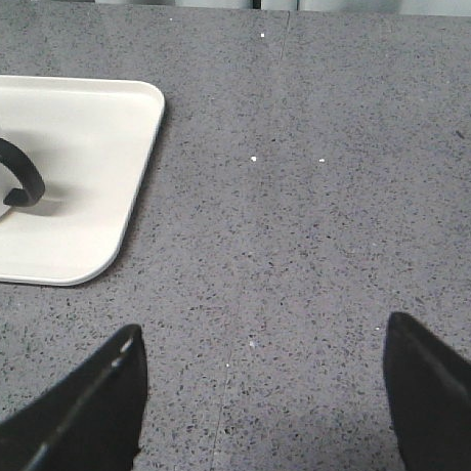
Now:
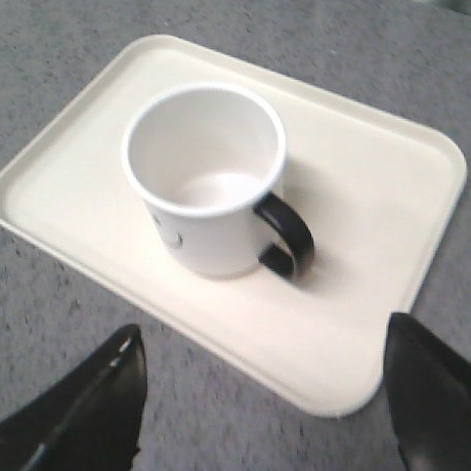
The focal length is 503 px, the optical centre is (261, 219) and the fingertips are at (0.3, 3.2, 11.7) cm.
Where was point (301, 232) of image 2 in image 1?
[22, 159]
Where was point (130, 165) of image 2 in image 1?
out of view
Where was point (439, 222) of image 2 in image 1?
[149, 139]
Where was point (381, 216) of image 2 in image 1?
[106, 149]
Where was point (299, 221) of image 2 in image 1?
[21, 153]
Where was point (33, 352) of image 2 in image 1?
out of view
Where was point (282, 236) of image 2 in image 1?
[4, 164]
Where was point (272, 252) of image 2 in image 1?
[13, 192]
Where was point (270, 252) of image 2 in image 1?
[12, 192]
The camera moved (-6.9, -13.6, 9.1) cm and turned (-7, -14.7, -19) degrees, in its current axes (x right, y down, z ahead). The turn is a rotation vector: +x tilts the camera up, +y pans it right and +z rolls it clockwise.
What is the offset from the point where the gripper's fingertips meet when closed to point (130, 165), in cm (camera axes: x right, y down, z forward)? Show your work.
Match in image 1: out of view, so can't triangulate
Estimated depth ≈ 29.0 cm
Right of the camera = (x - centre x) * depth / focal length = (130 - 261) * 29.0 / 503 = -7.6 cm
Down from the camera = (y - centre y) * depth / focal length = (165 - 219) * 29.0 / 503 = -3.1 cm
Offset = (right, down, depth) - fingertips = (-7.6, -3.1, 29.0) - (0.3, 3.2, 11.7) = (-7.9, -6.3, 17.3) cm
Between the fingers? no
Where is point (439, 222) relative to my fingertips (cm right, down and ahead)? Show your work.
Match in image 1: (149, 139)
Lens distortion: small
Corrected for the turn = (149, 139) rotated by (7, 14.7, 19) degrees = (319, 66)
Shift in y = 66 - 222 = -156 px
Pixels from centre = 66 - 219 = -153 px
Depth = (focal length * move down - pixels from centre * move ahead) / shift = (503 * (-13.6) - (-153) * 9.1) / (-156) = (-6840.8 - (-1392.3)) / (-156) = -5448.5 / (-156) = 34.9 cm
Right of the camera = (x - centre x) * depth / focal length = (439 - 261) * 34.9 / 503 = 12.4 cm
Down from the camera = (y - centre y) * depth / focal length = (222 - 219) * 34.9 / 503 = 0.2 cm
Offset = (right, down, depth) - fingertips = (12.4, 0.2, 34.9) - (0.3, 3.2, 11.7) = (12.1, -3.0, 23.2) cm
Between the fingers? no
